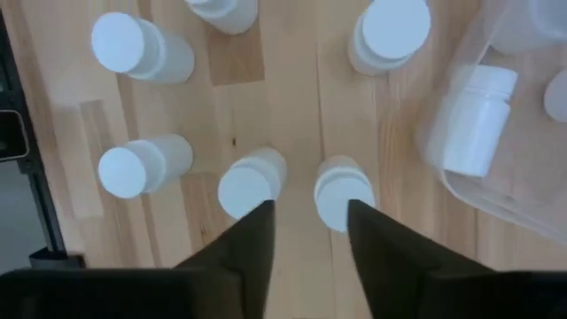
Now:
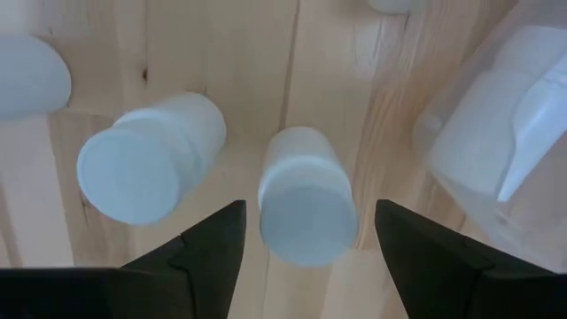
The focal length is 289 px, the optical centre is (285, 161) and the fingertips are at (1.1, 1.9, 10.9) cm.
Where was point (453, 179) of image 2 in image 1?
[446, 168]
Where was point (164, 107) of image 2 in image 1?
[252, 155]
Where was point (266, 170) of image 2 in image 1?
[316, 183]
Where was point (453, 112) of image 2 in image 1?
[433, 123]
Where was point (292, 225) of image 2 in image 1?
[336, 205]
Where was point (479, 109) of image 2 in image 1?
[444, 119]
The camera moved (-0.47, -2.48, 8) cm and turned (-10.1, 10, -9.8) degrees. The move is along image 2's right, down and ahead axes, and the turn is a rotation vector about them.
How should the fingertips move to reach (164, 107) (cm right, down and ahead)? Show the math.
Same point in image 1: (252, 155)
Lens distortion: small
With the camera's turn undone = (252, 155) rotated by (10.1, -10, 9.8) degrees = (204, 92)
Parallax in x = 204 - 164 = 40 px
Pixels from centre = 204 - 285 = -81 px
Depth = (focal length · move right - pixels from centre · move ahead) / parallax = (289 · (-0.47) - (-81) · 8) / 40 = (-135.83 - (-648)) / 40 = 512.17 / 40 = 12.8 cm
Right of the camera = (x - centre x) · depth / focal length = (164 - 285) · 12.8 / 289 = -5.4 cm
Down from the camera = (y - centre y) · depth / focal length = (107 - 161) · 12.8 / 289 = -2.4 cm
Offset = (right, down, depth) - fingertips = (-5.4, -2.4, 12.8) - (1.1, 1.9, 10.9) = (-6.5, -4.3, 1.9) cm
Between the fingers? no
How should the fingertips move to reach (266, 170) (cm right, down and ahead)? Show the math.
Same point in image 1: (316, 183)
Lens distortion: small
With the camera's turn undone = (316, 183) rotated by (10.1, -10, 9.8) degrees = (266, 133)
Parallax in y = 133 - 170 = -37 px
Pixels from centre = 133 - 161 = -28 px
Depth = (focal length · move down - pixels from centre · move ahead) / parallax = (289 · (-2.48) - (-28) · 8) / (-37) = (-716.72 - (-224)) / (-37) = -492.72 / (-37) = 13.3 cm
Right of the camera = (x - centre x) · depth / focal length = (266 - 285) · 13.3 / 289 = -0.9 cm
Down from the camera = (y - centre y) · depth / focal length = (170 - 161) · 13.3 / 289 = 0.4 cm
Offset = (right, down, depth) - fingertips = (-0.9, 0.4, 13.3) - (1.1, 1.9, 10.9) = (-2.0, -1.5, 2.4) cm
Between the fingers? no
